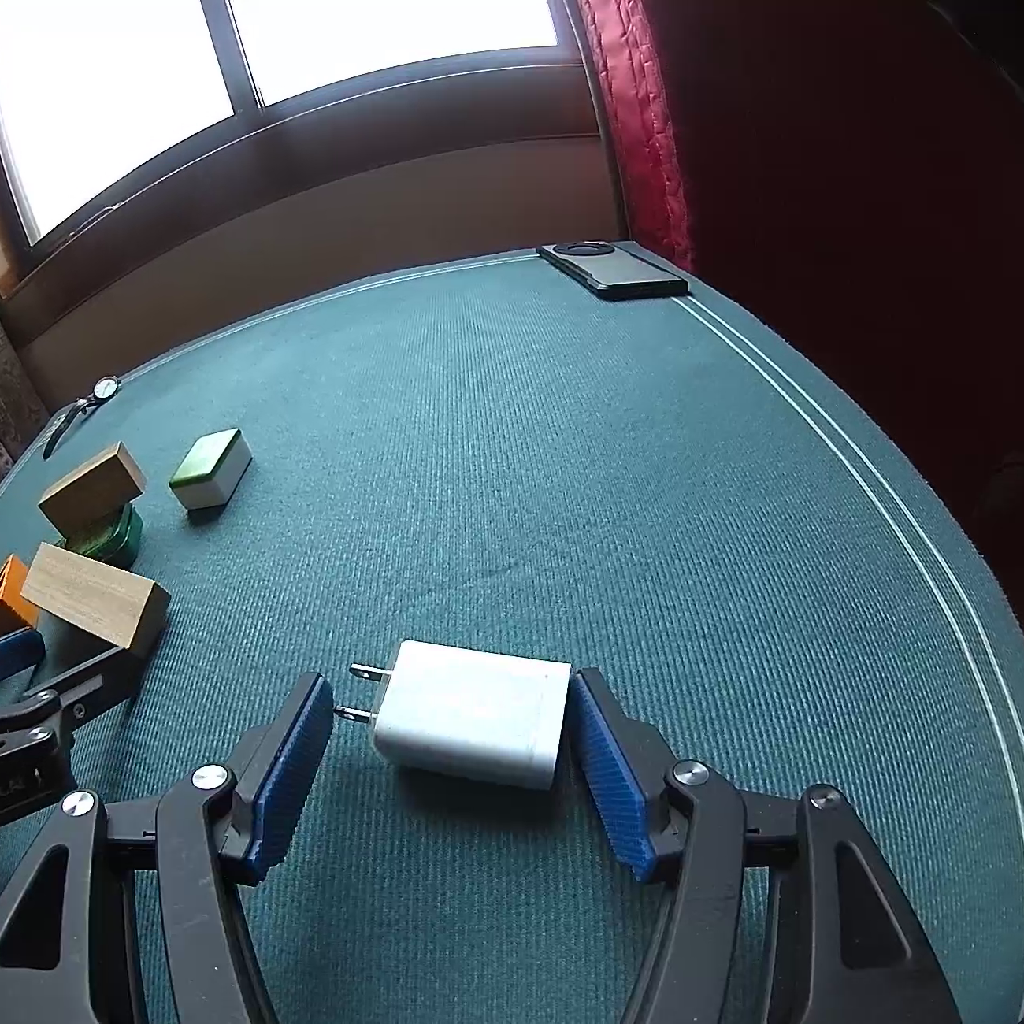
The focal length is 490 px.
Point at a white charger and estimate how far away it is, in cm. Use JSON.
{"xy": [480, 716], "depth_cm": 10.4}
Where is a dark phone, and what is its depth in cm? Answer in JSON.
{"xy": [603, 268], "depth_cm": 33.0}
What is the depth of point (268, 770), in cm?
7.7
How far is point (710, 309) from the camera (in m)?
0.276
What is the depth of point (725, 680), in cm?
11.7
